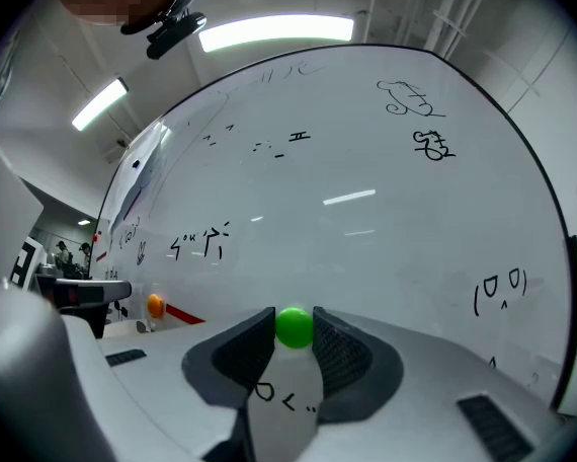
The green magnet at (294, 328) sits 0.103 metres from the camera.
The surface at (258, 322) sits 0.088 metres from the camera.
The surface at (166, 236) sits 0.173 metres from the camera.
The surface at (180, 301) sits 0.139 metres from the camera.
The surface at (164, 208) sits 0.193 metres from the camera.
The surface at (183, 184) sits 0.193 metres from the camera.
